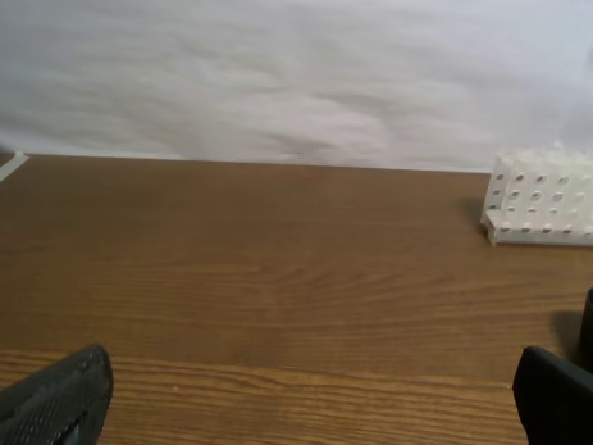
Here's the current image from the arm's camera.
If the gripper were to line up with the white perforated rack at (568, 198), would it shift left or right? right
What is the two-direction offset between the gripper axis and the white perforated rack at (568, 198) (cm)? 26.0 cm right and 9.8 cm down
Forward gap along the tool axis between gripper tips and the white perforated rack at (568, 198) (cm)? 33.4 cm
